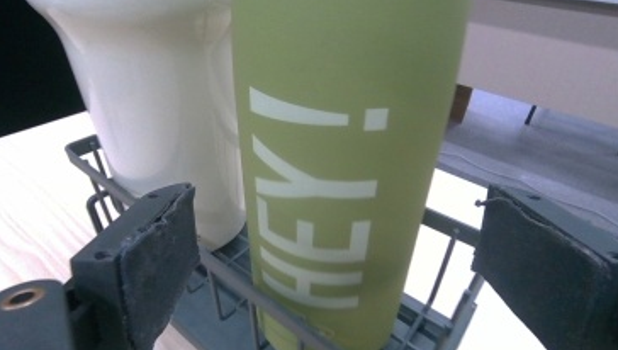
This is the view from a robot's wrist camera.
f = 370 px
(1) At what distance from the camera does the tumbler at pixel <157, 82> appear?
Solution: Roughly 16 centimetres from the viewpoint.
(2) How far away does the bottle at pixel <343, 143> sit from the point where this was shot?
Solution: Somewhere near 10 centimetres.
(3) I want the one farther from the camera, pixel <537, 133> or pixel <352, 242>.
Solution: Pixel <537, 133> is deeper.
